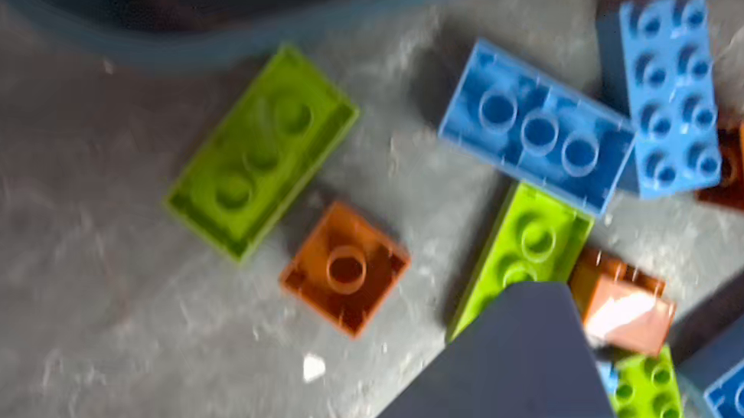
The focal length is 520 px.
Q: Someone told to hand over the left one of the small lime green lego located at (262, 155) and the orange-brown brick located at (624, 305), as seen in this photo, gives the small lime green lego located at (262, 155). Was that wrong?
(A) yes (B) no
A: (B)
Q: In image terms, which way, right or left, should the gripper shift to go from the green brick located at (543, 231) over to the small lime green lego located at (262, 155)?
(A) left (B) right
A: (A)
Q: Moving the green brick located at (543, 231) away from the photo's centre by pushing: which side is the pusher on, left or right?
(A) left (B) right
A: (A)
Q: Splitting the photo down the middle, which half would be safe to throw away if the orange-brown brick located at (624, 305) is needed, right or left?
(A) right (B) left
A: (B)
